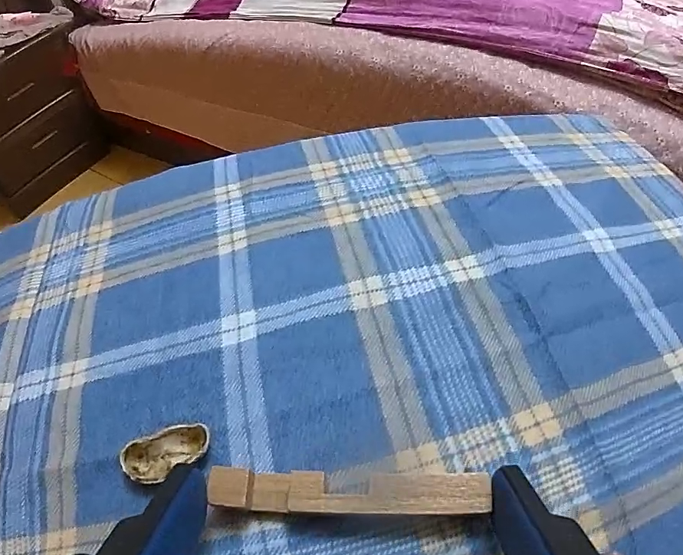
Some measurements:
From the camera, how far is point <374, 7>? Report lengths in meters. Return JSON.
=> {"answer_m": 0.719}
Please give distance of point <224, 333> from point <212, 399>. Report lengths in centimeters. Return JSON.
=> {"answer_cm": 2.7}
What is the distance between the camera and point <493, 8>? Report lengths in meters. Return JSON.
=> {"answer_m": 0.615}
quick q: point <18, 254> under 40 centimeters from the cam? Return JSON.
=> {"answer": true}
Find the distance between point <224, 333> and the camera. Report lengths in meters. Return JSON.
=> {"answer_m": 0.164}
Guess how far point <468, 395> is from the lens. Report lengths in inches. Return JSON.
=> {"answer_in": 5.5}
